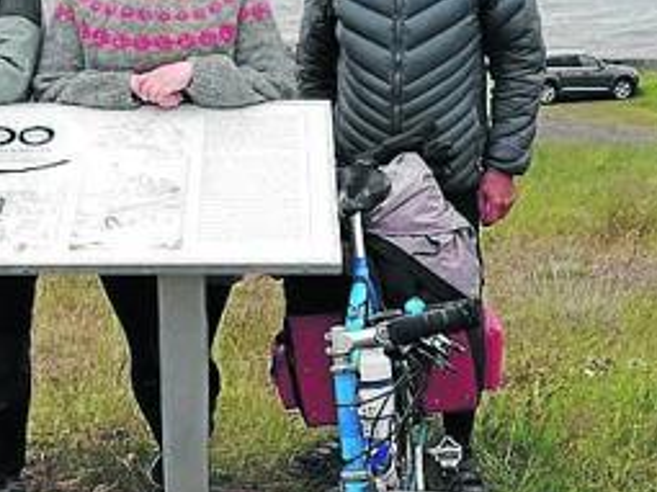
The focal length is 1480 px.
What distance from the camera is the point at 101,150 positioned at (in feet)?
13.7

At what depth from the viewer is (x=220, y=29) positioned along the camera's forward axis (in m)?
4.33

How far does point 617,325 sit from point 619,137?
74.9ft

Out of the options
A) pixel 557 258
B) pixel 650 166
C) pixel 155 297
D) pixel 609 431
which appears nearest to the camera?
pixel 155 297

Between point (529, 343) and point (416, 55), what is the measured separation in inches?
128

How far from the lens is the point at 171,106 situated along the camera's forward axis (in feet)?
14.1

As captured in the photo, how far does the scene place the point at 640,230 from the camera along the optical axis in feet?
41.9

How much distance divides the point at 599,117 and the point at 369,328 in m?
32.7

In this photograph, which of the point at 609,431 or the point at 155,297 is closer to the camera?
the point at 155,297

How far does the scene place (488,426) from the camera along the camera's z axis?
19.2 feet

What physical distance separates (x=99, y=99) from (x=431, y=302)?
1136 mm

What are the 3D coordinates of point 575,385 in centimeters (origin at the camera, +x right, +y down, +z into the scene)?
(105, 59, 641)

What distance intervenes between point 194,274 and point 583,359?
11.7ft

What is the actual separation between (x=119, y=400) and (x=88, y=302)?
2.98 meters

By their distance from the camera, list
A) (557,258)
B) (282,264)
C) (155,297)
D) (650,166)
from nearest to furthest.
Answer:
(282,264) → (155,297) → (557,258) → (650,166)

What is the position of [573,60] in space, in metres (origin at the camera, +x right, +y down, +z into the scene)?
(6.57, -5.01, 40.56)

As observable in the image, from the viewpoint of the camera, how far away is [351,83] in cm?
468

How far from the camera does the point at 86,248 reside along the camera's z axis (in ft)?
12.6

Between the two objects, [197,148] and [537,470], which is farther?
[537,470]

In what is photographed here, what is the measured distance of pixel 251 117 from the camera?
4.33 metres

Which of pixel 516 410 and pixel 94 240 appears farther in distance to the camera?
pixel 516 410

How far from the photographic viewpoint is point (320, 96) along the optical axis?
4970 millimetres

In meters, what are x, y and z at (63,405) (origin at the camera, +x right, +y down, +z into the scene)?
(-1.14, 0.69, 6.30)
